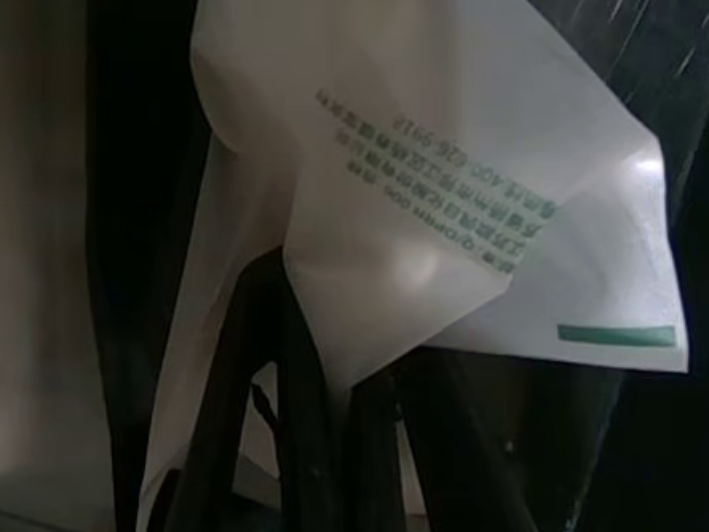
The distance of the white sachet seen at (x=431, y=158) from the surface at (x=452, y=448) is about 2.9 cm.
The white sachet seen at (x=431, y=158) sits 10.5 cm from the camera.
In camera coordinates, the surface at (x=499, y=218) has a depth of 10.5 cm.
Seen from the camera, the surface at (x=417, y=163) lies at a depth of 10.6 cm.
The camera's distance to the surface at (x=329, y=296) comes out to 11.2 cm.
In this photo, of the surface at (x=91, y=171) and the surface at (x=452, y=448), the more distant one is the surface at (x=91, y=171).
